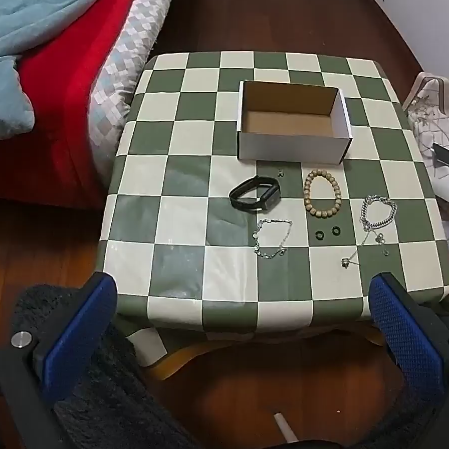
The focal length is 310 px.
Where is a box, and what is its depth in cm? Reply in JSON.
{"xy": [301, 123], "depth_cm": 54.8}
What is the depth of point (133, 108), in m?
0.57
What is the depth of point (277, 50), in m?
1.38
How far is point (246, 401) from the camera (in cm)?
64.6
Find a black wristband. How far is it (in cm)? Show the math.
Position in the image: (270, 198)
Endpoints: (229, 193), (280, 193)
Span in pixels = 280 - 229 = 51 px
Real span ~ 7.6 cm
Depth = focal length * real span / span in pixels = 310 * 7.6 / 51 = 46.2 cm
